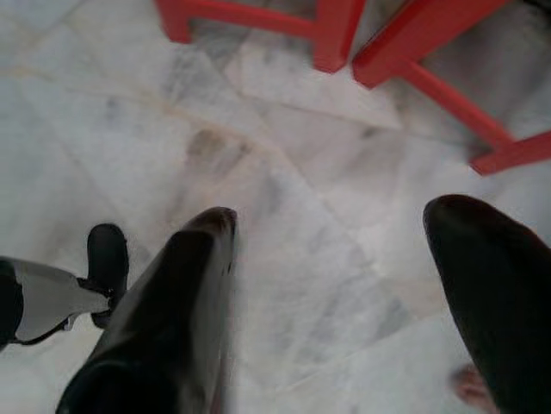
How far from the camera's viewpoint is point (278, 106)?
64.4 centimetres

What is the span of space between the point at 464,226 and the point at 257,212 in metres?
0.58

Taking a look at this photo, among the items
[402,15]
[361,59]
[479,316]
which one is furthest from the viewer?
[361,59]

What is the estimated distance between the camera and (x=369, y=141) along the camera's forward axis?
648 mm

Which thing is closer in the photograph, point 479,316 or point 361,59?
point 479,316

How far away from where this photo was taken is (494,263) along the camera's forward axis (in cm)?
6.9

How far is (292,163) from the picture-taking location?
0.65 metres

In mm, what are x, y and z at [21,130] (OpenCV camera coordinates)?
(-464, -131, 635)

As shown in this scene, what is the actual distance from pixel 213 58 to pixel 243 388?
0.62 meters

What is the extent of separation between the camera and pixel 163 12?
21.20 inches

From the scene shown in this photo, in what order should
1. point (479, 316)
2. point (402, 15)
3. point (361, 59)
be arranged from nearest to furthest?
point (479, 316), point (402, 15), point (361, 59)

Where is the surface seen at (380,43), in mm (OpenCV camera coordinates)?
(161, -240, 527)

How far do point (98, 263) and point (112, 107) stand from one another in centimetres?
28.2

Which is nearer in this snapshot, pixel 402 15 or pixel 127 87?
pixel 402 15

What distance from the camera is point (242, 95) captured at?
0.64 m

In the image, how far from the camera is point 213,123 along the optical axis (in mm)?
644

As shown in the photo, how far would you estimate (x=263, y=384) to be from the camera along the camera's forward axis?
2.187 feet

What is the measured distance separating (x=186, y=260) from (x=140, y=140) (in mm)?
631

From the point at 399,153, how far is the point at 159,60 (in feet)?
1.56

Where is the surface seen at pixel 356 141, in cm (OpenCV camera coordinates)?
(15.2, -11.2, 64.8)

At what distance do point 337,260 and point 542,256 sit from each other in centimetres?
60.4

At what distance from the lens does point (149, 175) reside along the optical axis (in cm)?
64.4

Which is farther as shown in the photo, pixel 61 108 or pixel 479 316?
pixel 61 108
